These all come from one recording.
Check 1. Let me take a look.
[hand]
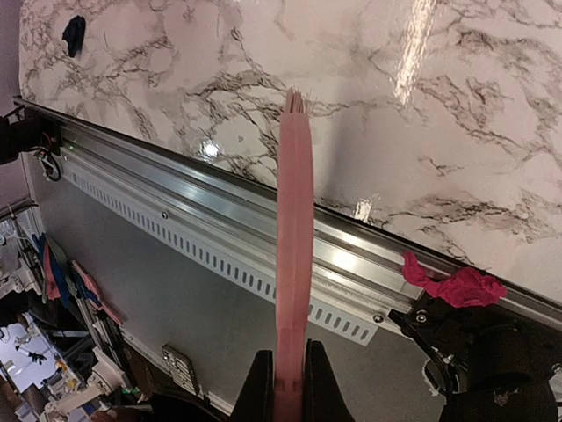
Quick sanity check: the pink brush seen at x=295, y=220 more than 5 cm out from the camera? yes
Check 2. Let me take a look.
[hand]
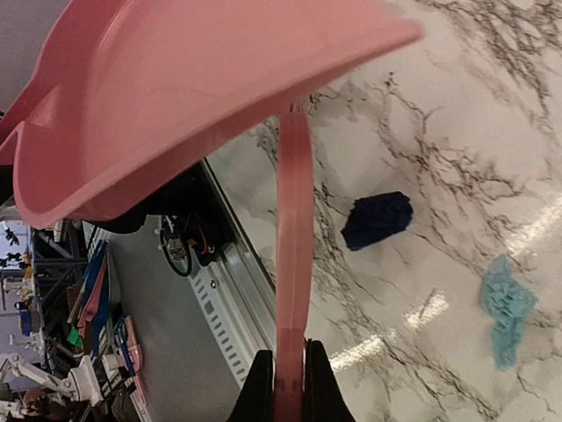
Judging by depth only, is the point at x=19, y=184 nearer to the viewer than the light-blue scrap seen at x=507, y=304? yes
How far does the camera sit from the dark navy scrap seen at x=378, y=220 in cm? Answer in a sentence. It's 22.4 cm away.
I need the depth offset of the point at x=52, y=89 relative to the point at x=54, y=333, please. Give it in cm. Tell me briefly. Around -241.8 cm, I think.
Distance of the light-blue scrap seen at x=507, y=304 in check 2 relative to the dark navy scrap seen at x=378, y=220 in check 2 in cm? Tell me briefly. Around 12.1 cm.
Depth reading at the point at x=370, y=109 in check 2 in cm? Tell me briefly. Roughly 24.8 cm from the viewpoint.
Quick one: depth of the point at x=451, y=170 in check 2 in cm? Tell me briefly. Depth: 20.2 cm.
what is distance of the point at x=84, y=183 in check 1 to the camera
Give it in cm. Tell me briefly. Somewhere near 45.8 cm.
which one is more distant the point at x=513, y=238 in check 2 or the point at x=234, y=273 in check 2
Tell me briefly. the point at x=234, y=273 in check 2
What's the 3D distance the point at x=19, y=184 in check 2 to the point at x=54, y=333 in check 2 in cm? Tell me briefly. About 363.2 cm.
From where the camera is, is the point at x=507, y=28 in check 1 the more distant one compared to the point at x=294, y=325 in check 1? yes
